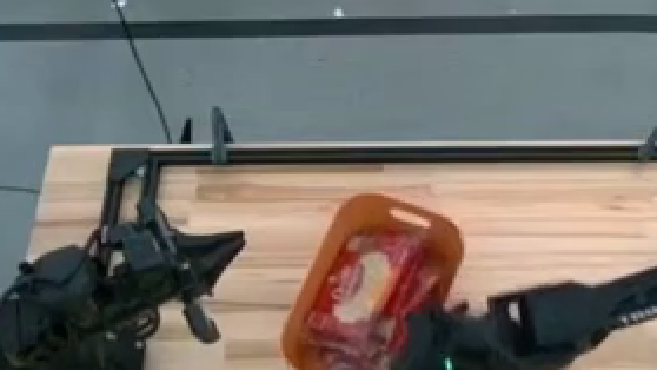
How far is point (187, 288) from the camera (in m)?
0.832
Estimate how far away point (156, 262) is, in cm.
78.6
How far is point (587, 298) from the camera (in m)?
0.718
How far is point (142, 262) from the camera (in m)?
0.779
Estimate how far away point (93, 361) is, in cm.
91.8
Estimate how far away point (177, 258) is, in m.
0.864
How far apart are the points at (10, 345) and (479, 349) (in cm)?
50.4
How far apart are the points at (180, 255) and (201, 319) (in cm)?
9.7
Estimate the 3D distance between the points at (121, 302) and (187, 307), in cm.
7.8
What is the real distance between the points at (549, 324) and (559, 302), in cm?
2.3
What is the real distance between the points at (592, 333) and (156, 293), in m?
0.468
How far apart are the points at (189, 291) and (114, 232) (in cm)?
10.1
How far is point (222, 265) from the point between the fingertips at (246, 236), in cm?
4.2
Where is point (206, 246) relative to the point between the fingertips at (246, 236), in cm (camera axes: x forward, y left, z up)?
-0.9, 4.4, -1.1
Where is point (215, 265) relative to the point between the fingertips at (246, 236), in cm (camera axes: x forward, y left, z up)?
-2.3, 2.9, -3.3
